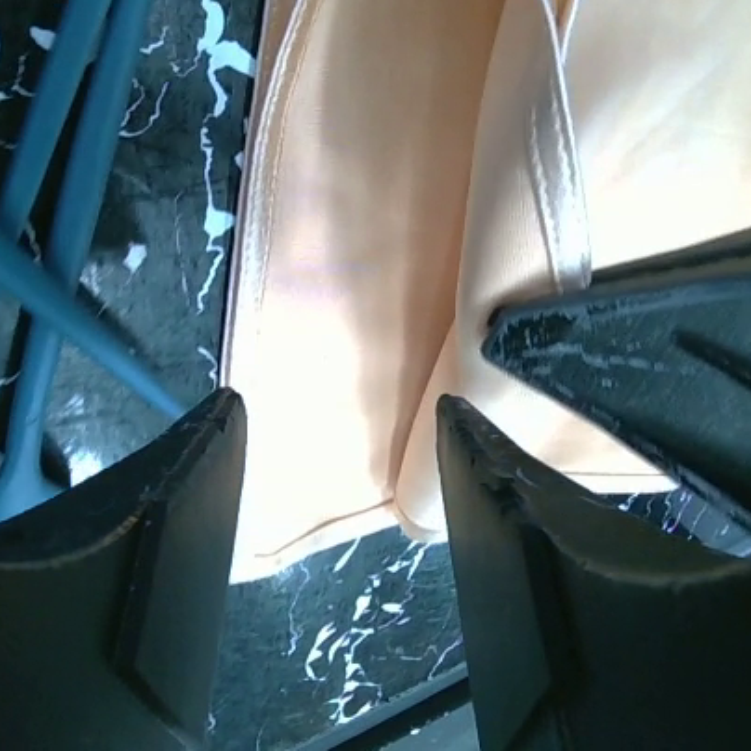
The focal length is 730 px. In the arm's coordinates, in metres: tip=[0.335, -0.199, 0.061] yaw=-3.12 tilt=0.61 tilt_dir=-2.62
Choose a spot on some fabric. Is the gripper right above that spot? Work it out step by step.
Fabric: pixel (543, 71)
Spot straight below the gripper: (245, 295)
Gap right in the picture ~ 0.045 m
Gap up in the picture ~ 0.060 m
Picture right, in the arm's axes = (cos(yaw), sin(yaw)) = (cos(-3.12), sin(-3.12)) = (-1.000, -0.022)
Picture up, in the arm's axes = (-sin(yaw), cos(yaw)) = (0.022, -1.000)
Move = gap right * picture right + gap up * picture up = 0.045 * (-1.000, -0.022) + 0.060 * (0.022, -1.000) = (-0.044, -0.061) m
Goal = tip + move = (0.335, -0.199) + (-0.044, -0.061) = (0.291, -0.260) m
Length of the move = sqrt((-0.044)**2 + (-0.061)**2) = 0.075 m
Lined up (within 0.02 m)? 0.075 >= 0.02, so no
